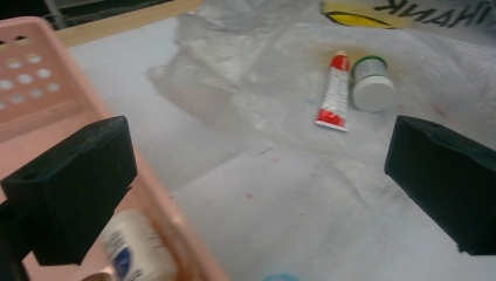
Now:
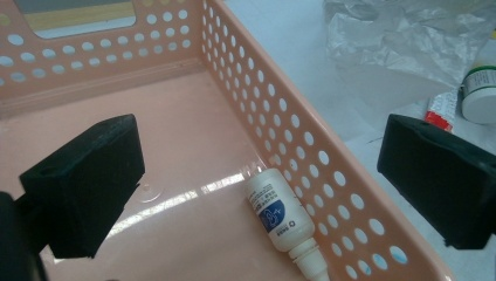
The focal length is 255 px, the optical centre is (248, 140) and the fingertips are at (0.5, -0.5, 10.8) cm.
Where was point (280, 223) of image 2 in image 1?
[127, 274]
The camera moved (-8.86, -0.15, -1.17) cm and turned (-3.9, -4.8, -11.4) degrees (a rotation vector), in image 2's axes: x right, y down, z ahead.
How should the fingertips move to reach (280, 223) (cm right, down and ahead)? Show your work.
Match in image 1: (127, 274)
Lens distortion: small
With the camera's turn undone = (127, 274) rotated by (3.9, 4.8, 11.4) degrees = (135, 226)
Shift in x = 135 − 280 = -145 px
Pixels from centre = 135 − 248 = -113 px
Depth = (focal length × move right − pixels from centre × move ahead) / shift = (255 × (-8.86) − (-113) × (-1.17)) / (-145) = (-2259.3 − 132.21) / (-145) = -2391.51 / (-145) = 16.5 cm
Right of the camera = (x − centre x) × depth / focal length = (280 − 248) × 16.5 / 255 = 2.1 cm
Down from the camera = (y − centre y) × depth / focal length = (223 − 140) × 16.5 / 255 = 5.4 cm
Offset = (right, down, depth) − fingertips = (2.1, 5.4, 16.5) − (0.5, -0.5, 10.8) = (1.6, 5.9, 5.7) cm
Between the fingers? no
